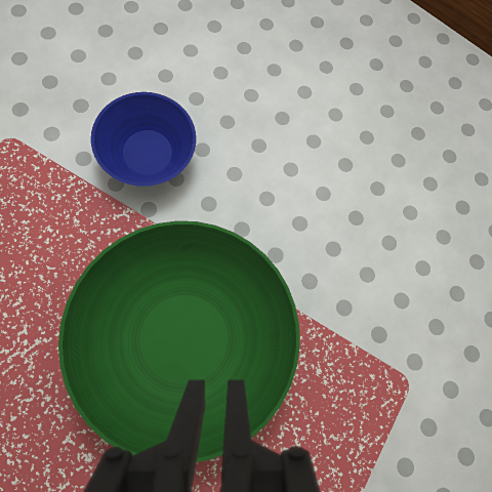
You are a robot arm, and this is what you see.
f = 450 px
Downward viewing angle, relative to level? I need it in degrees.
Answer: 74
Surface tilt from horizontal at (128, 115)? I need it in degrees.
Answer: 54
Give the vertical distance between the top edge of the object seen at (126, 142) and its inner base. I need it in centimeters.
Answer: 3.0
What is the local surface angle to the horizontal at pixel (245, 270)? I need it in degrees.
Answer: 53
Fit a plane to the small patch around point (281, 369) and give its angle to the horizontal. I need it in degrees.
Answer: 65
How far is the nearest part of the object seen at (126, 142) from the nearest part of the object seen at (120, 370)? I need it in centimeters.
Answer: 4.7
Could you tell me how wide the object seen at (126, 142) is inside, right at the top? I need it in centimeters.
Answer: 9.0
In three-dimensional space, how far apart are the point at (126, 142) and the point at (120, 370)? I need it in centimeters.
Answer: 21.7
